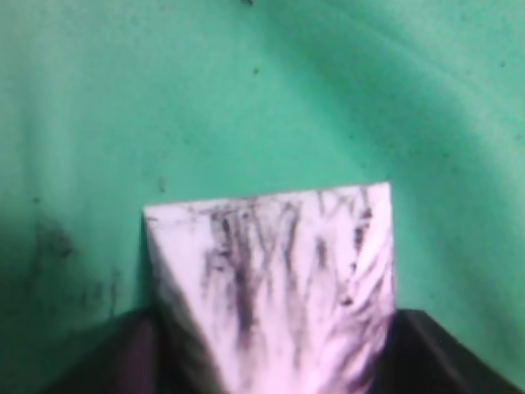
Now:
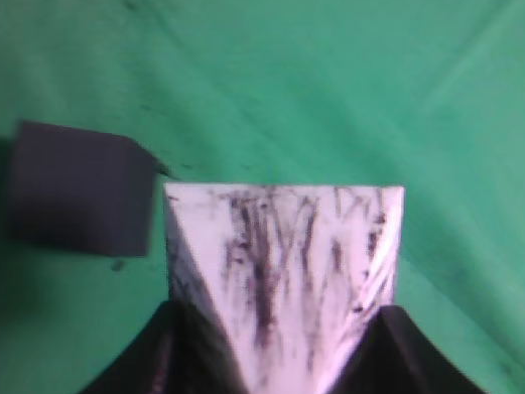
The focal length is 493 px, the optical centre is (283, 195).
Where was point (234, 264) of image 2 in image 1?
moved
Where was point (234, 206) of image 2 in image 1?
moved
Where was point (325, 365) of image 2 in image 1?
moved
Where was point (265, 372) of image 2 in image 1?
moved
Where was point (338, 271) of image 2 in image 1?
moved
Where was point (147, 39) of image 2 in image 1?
out of view
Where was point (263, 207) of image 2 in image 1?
moved
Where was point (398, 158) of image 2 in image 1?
out of view
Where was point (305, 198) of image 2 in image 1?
moved
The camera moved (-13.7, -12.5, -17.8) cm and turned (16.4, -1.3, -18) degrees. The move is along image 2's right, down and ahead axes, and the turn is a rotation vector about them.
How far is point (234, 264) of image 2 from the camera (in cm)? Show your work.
In image 1: it moved, so can't triangulate
Depth by eye ≈ 10.2 cm
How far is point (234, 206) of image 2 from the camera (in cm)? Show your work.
In image 1: it moved, so can't triangulate
Depth by eye ≈ 10.8 cm
